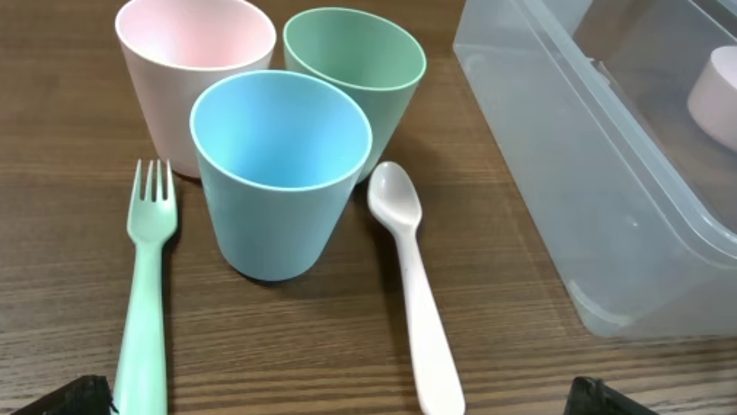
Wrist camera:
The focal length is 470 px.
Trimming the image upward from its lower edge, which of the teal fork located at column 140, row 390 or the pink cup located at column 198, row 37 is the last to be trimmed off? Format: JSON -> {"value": "the pink cup"}
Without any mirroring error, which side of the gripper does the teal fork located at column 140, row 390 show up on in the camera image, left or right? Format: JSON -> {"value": "left"}
